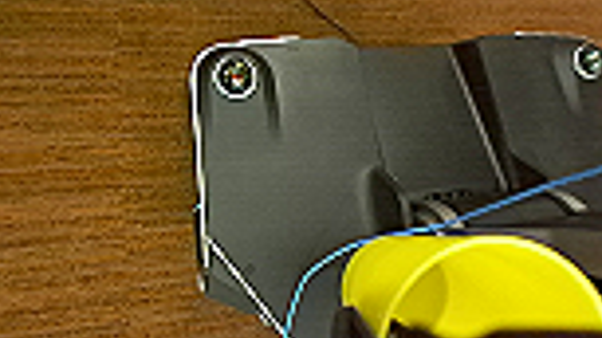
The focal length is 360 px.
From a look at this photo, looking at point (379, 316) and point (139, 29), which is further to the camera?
point (139, 29)

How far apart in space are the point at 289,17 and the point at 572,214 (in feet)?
1.995

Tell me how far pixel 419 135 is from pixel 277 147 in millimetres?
215

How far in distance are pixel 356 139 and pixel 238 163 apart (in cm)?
15.3

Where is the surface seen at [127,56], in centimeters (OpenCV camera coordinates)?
(-34.7, -22.5, 71.4)

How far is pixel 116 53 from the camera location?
2.231 ft

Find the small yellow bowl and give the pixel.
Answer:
[481,284]

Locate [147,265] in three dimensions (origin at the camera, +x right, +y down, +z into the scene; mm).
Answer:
(-290, 183, 673)

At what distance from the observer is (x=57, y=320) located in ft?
2.097

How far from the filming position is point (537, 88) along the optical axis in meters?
0.537

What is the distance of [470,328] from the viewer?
0.161 m

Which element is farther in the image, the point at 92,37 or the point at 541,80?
the point at 92,37

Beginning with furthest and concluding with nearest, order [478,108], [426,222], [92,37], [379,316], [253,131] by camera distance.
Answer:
[92,37] → [478,108] → [253,131] → [426,222] → [379,316]

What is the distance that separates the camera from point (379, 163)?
0.455 meters

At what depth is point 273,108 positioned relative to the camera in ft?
1.490

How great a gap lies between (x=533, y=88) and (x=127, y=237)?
732mm

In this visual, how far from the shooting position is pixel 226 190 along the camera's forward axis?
16.56 inches

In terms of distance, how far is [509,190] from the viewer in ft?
1.628
